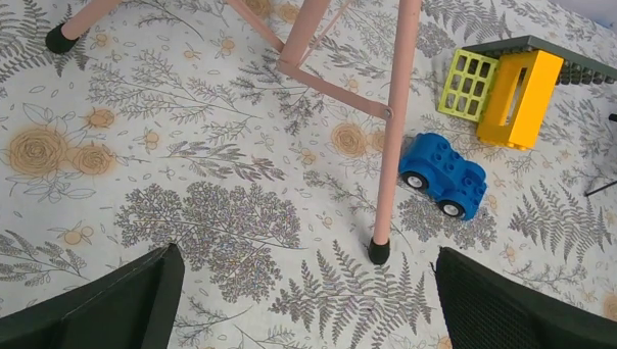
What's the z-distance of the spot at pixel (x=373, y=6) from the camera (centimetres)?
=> 54.4 cm
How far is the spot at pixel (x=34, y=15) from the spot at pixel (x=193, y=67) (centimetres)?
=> 14.3 cm
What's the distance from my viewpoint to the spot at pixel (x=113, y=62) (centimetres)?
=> 40.5 cm
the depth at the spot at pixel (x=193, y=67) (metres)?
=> 0.429 m
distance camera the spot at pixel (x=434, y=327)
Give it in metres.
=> 0.405 m
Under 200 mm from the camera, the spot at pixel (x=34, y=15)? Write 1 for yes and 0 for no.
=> 0
